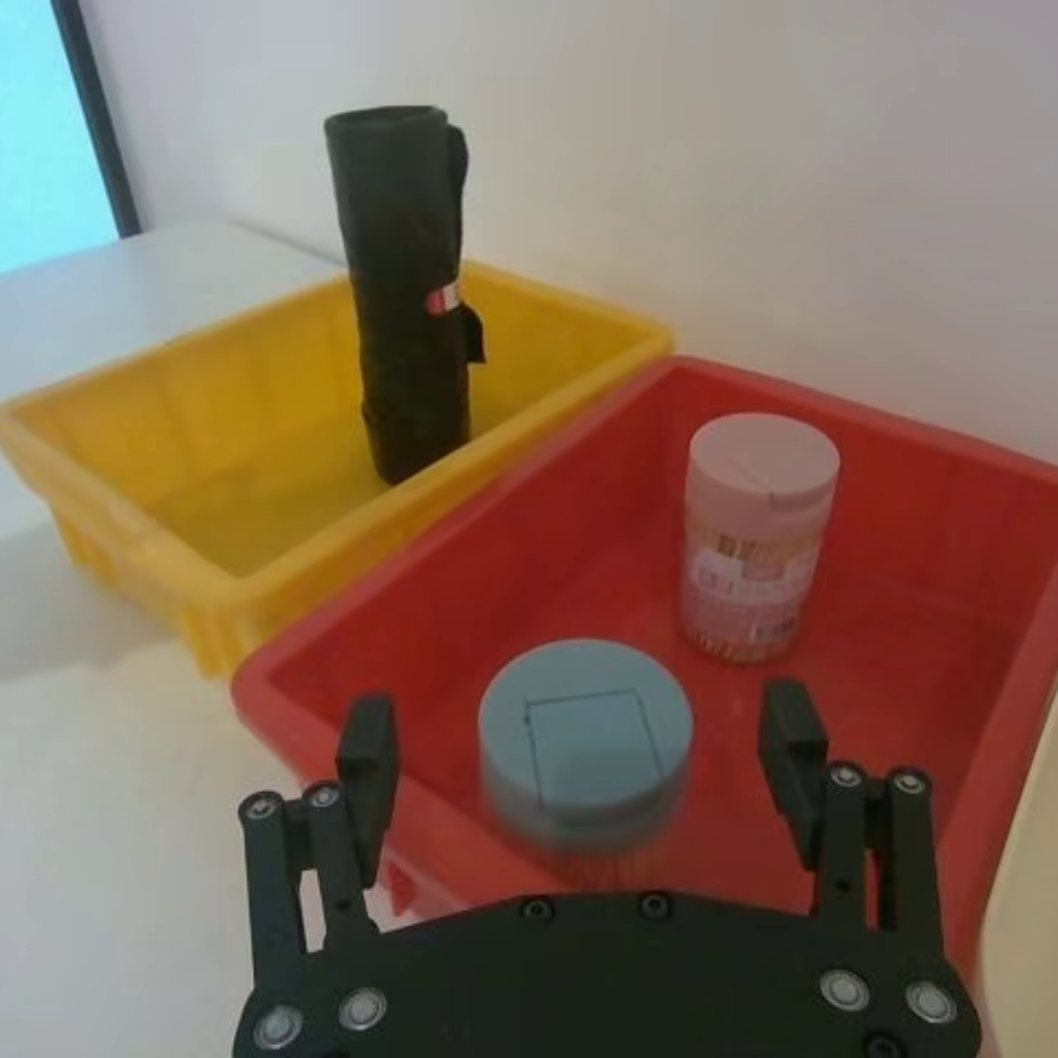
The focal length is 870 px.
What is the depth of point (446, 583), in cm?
28.1
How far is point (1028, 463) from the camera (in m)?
0.306
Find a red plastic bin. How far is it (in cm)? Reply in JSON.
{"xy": [984, 574], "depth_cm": 32.6}
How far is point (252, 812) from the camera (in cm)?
14.7
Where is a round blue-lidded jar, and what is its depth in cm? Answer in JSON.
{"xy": [585, 748], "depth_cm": 19.0}
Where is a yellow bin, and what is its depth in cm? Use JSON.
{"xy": [126, 439], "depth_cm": 37.8}
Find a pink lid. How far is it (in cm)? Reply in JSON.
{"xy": [763, 459], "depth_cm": 28.5}
